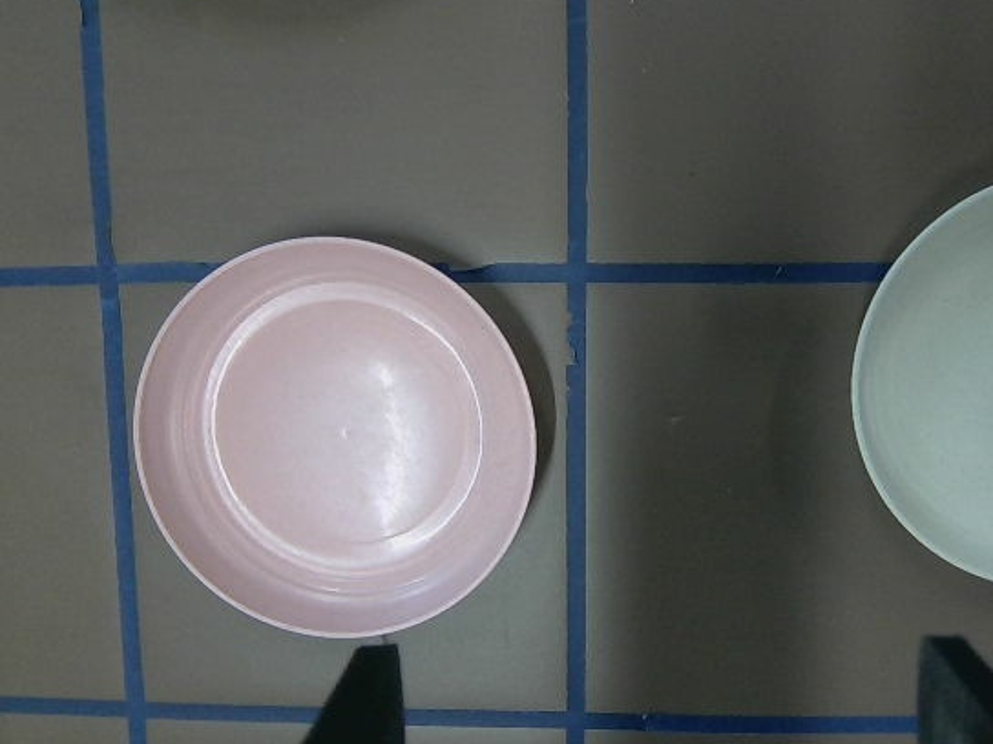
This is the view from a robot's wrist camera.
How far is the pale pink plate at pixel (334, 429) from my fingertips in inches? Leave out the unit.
12.5
